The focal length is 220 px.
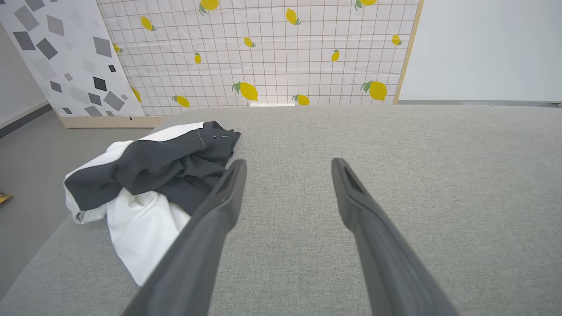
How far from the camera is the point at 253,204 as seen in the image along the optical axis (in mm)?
266

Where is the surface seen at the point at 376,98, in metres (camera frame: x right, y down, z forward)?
(0.436, -0.234, 0.986)

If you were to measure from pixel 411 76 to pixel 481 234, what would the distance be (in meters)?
1.034

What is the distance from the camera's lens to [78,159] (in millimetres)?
964

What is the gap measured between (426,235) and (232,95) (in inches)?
37.22

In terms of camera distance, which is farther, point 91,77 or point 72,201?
point 91,77

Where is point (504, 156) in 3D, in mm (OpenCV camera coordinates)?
(342, 11, 316)

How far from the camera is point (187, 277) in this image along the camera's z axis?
57 millimetres

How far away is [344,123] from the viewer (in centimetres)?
41.3

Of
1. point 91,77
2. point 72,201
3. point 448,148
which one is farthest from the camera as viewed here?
point 91,77

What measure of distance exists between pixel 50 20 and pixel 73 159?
60.8cm

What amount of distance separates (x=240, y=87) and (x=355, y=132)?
2.410 feet

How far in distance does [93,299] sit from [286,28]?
91.8cm

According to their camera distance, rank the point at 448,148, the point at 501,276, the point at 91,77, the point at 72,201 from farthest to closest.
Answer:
the point at 91,77, the point at 448,148, the point at 72,201, the point at 501,276

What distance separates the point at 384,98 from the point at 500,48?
597 millimetres

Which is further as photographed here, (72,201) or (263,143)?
(263,143)

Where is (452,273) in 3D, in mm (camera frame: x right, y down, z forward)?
(164, 120, 198)

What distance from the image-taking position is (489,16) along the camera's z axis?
87.4 centimetres

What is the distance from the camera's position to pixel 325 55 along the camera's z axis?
0.889 metres

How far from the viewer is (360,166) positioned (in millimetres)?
308

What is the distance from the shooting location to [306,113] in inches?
18.04

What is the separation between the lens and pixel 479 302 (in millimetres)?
180
